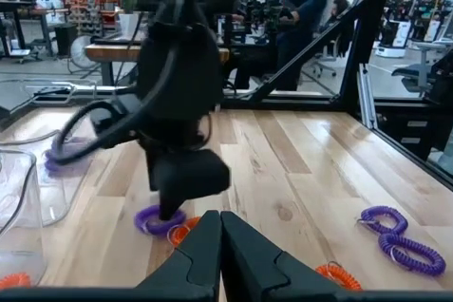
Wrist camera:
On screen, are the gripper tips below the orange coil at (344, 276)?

No.

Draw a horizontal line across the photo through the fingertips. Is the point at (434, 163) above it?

Yes.

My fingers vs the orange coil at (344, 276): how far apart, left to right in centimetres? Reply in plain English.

From here, 12.0cm to the right.

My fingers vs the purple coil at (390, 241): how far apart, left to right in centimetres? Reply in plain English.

From here, 19.3cm to the right.

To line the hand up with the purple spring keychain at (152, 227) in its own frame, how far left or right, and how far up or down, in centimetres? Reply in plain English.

It's 5.8cm to the left and 11.2cm down in the gripper's frame.

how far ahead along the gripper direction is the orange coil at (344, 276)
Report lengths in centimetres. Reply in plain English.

Around 12.6cm forward.

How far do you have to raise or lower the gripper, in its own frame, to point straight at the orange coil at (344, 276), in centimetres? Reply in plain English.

The up/down move of the end effector in its own frame that lines it up with the orange coil at (344, 276) is 12.1cm down.

